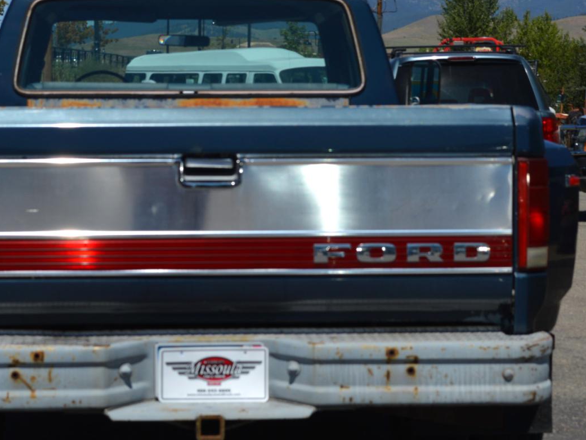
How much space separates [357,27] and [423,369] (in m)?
1.94

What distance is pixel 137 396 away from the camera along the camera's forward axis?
392cm

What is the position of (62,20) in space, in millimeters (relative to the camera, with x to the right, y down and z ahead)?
(-1003, -871, 5421)

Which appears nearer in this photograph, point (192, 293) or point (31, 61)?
point (192, 293)

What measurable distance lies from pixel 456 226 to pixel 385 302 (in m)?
0.33

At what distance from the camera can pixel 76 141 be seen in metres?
3.86

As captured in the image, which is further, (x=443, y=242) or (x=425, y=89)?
(x=425, y=89)

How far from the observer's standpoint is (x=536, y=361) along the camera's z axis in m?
4.01

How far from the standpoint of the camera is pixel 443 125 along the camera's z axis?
396cm

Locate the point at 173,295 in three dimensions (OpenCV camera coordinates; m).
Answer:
(-0.38, 0.24, 3.94)

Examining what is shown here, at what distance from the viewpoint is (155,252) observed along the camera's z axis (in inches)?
154

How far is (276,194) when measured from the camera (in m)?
3.95

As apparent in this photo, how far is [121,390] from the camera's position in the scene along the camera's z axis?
12.8 feet

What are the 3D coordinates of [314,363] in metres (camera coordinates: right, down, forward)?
(0.07, 0.45, 3.94)

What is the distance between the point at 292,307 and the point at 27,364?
0.85 metres

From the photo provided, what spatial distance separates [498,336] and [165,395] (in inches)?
42.2

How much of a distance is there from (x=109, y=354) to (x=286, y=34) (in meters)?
2.25

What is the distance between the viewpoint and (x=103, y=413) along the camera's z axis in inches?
154

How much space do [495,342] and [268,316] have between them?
0.72 meters

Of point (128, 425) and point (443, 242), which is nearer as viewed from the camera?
point (443, 242)

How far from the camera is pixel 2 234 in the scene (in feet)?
12.7
